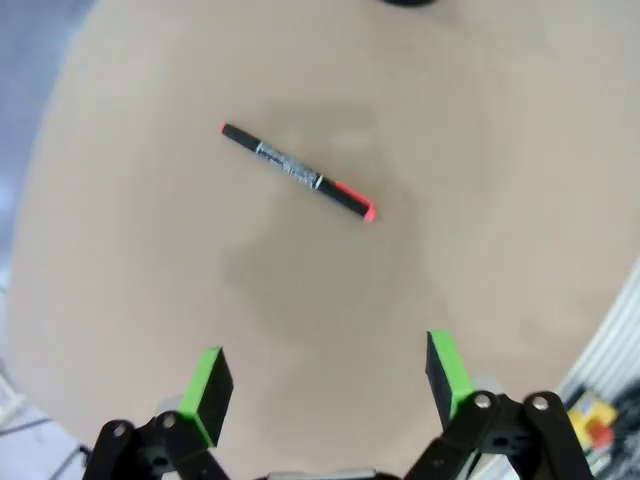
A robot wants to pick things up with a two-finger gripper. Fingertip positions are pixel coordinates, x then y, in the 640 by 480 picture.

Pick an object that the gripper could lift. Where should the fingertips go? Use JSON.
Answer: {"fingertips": [[287, 188], [309, 150]]}

